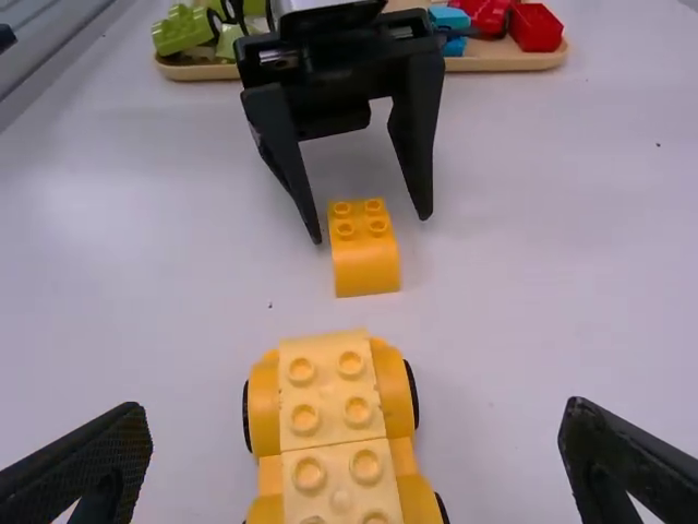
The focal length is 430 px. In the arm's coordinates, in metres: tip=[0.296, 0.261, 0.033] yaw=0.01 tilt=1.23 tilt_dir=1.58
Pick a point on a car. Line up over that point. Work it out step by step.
Car: at (333, 415)
Going straight down, the gripper lands at: (354, 476)
Error right in the image: about -0.007 m
Error up in the image: about 0.017 m
Image right, in the arm's axes = (cos(yaw), sin(yaw)) = (cos(0.01), sin(0.01)) = (1.000, 0.010)
Image up, in the arm's axes = (-sin(yaw), cos(yaw)) = (-0.010, 1.000)
Move = error right * image right + error up * image up = -0.007 * (1.000, 0.010) + 0.017 * (-0.010, 1.000) = (-0.007, 0.017) m
Goal = tip + move = (0.296, 0.261) + (-0.007, 0.017) = (0.289, 0.278) m
Length of the move = sqrt((-0.007)^2 + 0.017^2) = 0.018 m
Lined up before moving (within 0.02 m)? 0.018 < 0.02, so yes
